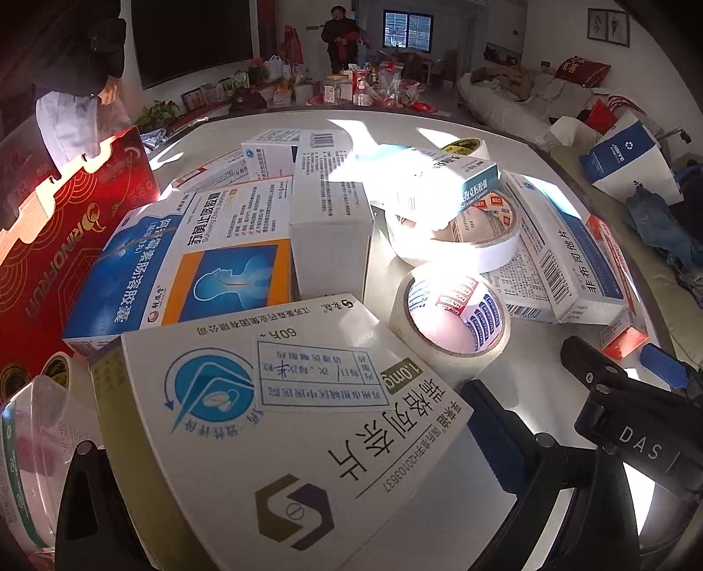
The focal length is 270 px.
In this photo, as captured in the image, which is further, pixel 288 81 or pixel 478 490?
pixel 288 81

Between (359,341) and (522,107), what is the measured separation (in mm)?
2219

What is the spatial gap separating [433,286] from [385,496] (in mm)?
80

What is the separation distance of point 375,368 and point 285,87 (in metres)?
3.576

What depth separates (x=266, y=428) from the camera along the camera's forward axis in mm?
53

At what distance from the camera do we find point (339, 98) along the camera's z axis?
1038mm

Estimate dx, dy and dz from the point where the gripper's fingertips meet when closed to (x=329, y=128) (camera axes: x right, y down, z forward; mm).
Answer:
(-23, -271, 182)

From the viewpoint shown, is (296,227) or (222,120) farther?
(222,120)

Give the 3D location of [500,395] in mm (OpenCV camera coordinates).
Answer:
(73, 44, 107)

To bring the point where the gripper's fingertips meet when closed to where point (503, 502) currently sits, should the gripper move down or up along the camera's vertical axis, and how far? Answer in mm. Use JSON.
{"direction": "down", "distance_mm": 53}

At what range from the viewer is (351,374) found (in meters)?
0.070

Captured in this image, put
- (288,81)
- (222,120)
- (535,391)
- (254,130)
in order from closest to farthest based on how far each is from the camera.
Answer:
(535,391) < (254,130) < (222,120) < (288,81)

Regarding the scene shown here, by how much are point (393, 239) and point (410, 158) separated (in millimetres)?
46

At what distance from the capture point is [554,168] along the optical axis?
0.936 ft

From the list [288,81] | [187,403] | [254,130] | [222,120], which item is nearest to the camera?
[187,403]

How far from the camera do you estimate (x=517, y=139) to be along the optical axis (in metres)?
0.360

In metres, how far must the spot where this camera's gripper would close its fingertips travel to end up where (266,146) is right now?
0.134

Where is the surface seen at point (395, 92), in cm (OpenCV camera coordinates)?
(23.7, -102.0, 100.4)

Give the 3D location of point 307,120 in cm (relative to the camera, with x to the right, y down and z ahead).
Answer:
(-5.9, -27.8, 34.2)

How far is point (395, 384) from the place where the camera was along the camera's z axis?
71 millimetres

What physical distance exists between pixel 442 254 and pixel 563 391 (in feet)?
0.334

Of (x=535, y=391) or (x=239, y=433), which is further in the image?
(x=535, y=391)

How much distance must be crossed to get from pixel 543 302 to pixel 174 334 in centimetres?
14.7

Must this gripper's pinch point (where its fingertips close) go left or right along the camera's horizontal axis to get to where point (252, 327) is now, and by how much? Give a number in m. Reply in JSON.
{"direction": "left", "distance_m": 0.025}

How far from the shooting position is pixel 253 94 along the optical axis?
5.811 ft

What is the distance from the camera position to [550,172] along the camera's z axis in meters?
0.282

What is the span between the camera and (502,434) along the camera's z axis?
0.214ft
